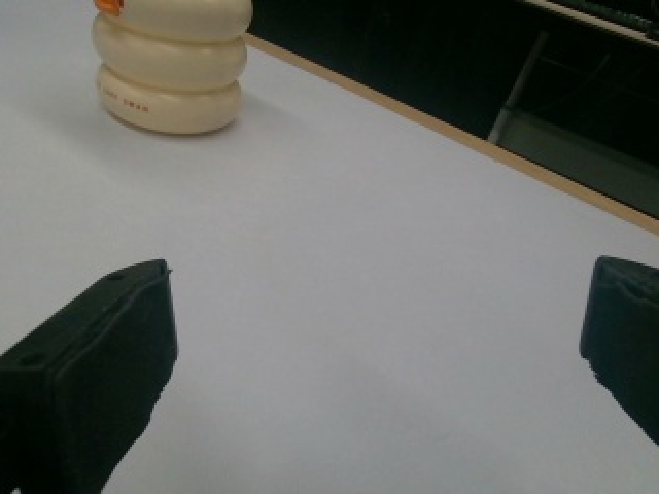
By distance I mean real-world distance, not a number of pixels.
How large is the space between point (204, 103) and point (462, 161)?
0.23m

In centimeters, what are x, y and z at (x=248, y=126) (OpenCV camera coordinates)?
(-6.6, -9.8, 36.6)

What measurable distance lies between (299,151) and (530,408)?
240 millimetres

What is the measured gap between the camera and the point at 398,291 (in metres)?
0.25

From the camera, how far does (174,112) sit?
30.9 centimetres

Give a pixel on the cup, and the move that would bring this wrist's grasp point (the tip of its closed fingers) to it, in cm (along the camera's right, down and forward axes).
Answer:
(171, 66), offset (-11.3, -12.3, 17.7)

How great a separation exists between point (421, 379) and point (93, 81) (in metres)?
0.35

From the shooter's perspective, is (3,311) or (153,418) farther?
(3,311)

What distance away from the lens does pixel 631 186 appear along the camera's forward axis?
157.2 centimetres

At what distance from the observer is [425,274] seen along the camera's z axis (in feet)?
0.88

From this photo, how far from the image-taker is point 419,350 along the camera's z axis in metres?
0.22

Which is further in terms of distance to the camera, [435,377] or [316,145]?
[316,145]

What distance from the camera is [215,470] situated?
0.16m

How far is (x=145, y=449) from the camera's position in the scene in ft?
0.51

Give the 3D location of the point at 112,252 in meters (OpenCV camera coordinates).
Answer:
(-0.108, 0.003, 0.225)

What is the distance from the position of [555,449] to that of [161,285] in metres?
0.19

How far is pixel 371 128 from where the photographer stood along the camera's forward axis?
424mm

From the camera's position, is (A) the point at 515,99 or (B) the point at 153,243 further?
(A) the point at 515,99
